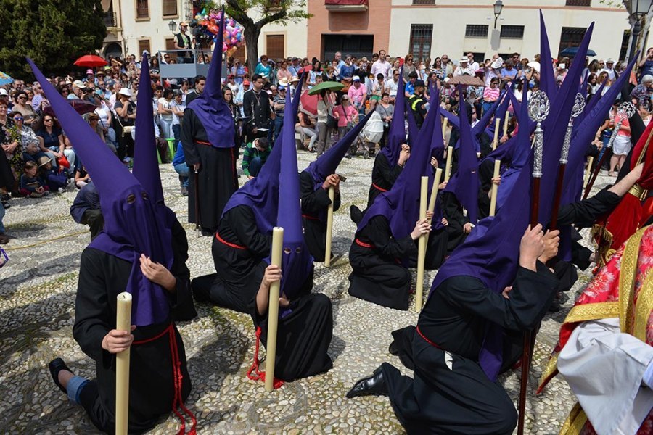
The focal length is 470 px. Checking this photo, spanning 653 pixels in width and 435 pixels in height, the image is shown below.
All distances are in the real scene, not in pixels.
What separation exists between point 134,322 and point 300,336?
124 centimetres

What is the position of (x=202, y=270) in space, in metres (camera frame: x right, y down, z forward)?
(-1.47, 0.62, 5.59)

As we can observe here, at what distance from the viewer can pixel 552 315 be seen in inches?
188

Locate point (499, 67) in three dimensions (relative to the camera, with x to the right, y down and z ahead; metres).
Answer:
(6.61, -5.73, 18.05)

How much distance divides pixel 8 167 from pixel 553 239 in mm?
7212

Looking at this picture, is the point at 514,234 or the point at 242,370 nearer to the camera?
the point at 514,234

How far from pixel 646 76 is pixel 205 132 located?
1232cm

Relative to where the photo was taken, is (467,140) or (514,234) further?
(467,140)

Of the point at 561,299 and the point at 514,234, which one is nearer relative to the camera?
the point at 514,234

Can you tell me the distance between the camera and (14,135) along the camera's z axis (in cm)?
828

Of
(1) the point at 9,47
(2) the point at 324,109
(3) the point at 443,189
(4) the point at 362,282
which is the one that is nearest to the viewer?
(4) the point at 362,282

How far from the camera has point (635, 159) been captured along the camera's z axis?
4.06 meters

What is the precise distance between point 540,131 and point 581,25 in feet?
98.5

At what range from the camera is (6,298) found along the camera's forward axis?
15.5 feet

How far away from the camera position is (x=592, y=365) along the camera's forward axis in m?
1.78

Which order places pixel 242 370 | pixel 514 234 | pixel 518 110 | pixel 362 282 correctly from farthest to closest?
1. pixel 518 110
2. pixel 362 282
3. pixel 242 370
4. pixel 514 234

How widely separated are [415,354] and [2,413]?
109 inches

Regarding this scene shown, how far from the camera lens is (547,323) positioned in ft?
15.1

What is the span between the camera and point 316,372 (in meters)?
3.63

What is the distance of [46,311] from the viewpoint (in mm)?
4488

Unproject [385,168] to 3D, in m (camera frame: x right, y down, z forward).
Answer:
(0.80, -0.67, 6.43)

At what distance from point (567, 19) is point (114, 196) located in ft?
101

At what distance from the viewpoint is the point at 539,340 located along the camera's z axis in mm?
4301
